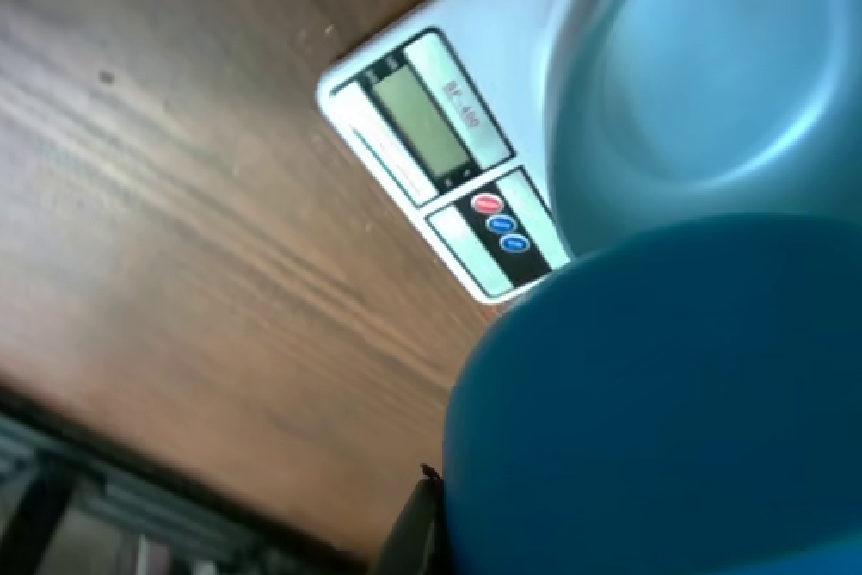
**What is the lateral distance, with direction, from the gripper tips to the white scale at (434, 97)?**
left 0.018 m

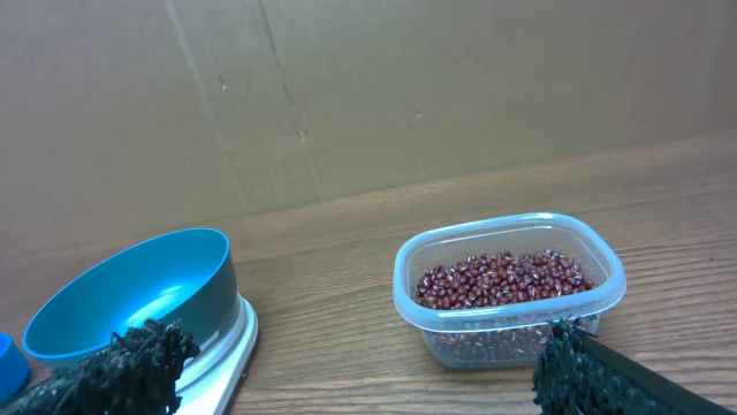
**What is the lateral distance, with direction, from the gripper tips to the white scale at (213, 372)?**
left 0.129 m

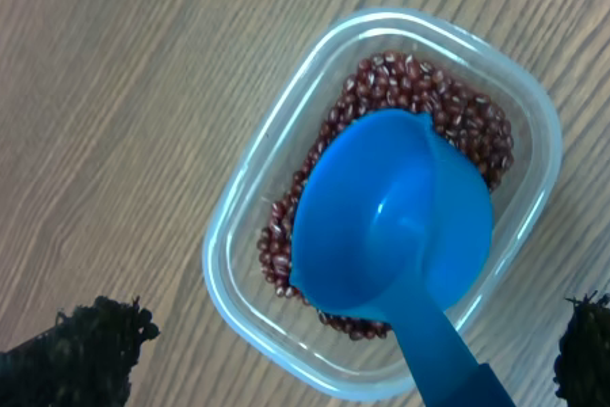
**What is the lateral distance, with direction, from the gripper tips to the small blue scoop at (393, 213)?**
right 0.015 m

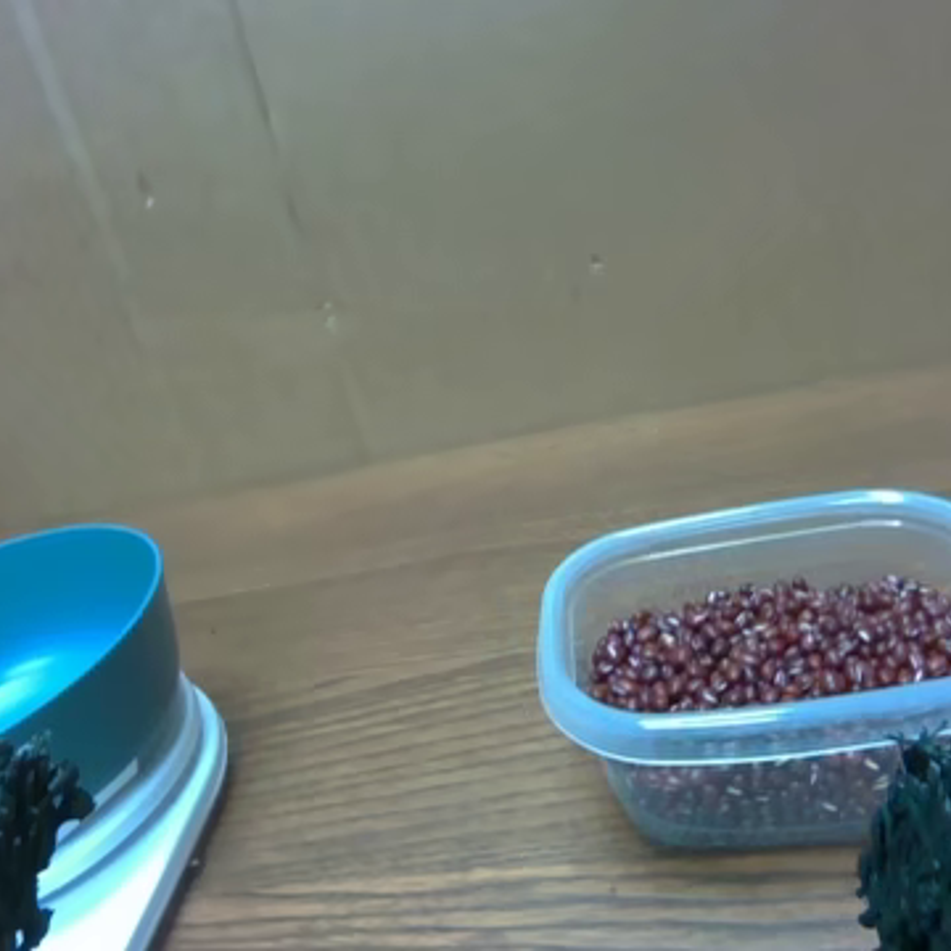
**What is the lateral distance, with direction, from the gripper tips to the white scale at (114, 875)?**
left 0.131 m

